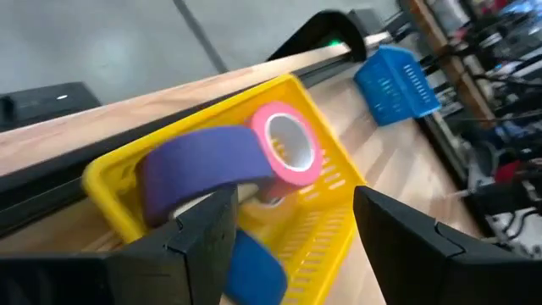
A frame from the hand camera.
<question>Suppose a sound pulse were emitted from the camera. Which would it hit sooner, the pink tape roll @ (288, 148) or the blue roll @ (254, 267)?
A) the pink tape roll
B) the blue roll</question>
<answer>B</answer>
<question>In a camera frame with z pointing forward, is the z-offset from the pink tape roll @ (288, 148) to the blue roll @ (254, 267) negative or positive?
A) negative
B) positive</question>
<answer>A</answer>
